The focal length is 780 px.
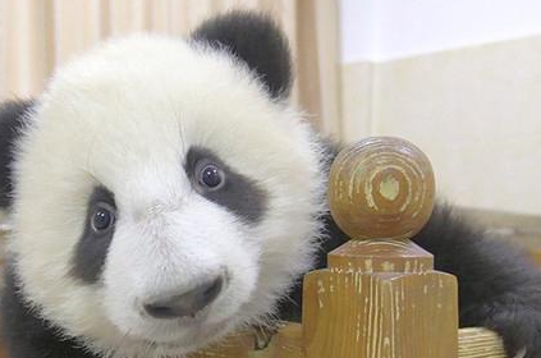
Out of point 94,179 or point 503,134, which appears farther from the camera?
point 503,134

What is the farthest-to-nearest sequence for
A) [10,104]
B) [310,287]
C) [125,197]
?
[10,104], [125,197], [310,287]

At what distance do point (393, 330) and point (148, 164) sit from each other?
10.6 inches

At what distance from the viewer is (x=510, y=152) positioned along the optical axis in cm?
225

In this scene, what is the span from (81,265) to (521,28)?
187 centimetres

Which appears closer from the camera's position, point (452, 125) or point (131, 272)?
point (131, 272)

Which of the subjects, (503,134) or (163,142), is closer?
(163,142)

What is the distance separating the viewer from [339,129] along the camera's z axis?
267 centimetres

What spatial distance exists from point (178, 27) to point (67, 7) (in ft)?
1.12

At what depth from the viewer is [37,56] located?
205 centimetres

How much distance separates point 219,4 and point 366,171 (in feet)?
6.50

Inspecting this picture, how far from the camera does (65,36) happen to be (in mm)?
2071

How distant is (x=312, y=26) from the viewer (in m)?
2.66

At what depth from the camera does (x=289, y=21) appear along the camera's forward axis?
2503mm

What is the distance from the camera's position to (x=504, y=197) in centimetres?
225

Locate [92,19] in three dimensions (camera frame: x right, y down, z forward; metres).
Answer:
(-0.47, -0.42, 2.10)

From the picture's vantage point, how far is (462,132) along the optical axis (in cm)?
238

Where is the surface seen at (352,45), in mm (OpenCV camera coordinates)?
(282, -459, 2714)

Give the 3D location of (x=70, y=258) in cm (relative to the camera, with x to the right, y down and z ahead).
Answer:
(-18, 7, 69)

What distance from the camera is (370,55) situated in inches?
105

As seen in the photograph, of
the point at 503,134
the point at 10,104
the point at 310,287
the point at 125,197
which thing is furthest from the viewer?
the point at 503,134

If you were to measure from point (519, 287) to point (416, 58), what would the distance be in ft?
6.32

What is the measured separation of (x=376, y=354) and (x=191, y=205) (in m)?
0.22
